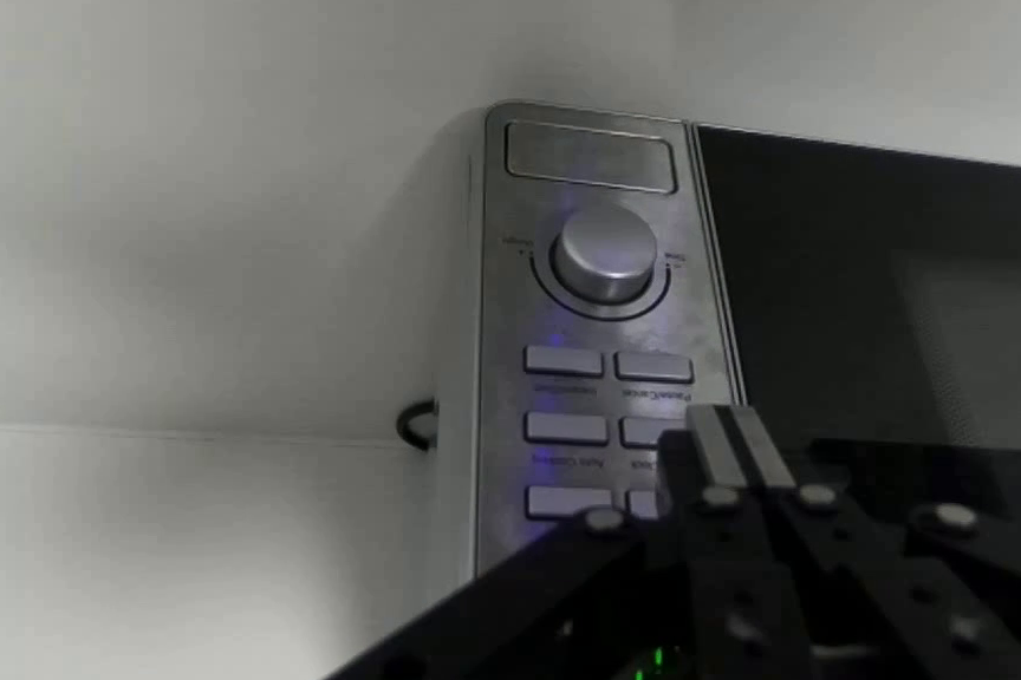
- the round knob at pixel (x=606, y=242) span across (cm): 2.9
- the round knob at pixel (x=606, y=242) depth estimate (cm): 24.5
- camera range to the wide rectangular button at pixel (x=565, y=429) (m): 0.220
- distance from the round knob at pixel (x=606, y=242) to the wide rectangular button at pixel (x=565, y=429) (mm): 61
